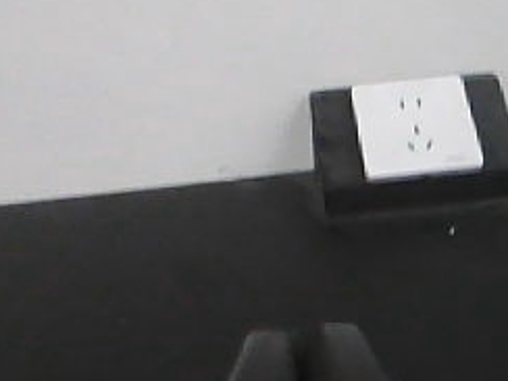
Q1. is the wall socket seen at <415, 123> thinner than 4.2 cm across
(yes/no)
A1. No

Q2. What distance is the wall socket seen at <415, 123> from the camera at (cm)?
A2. ~76.4 cm

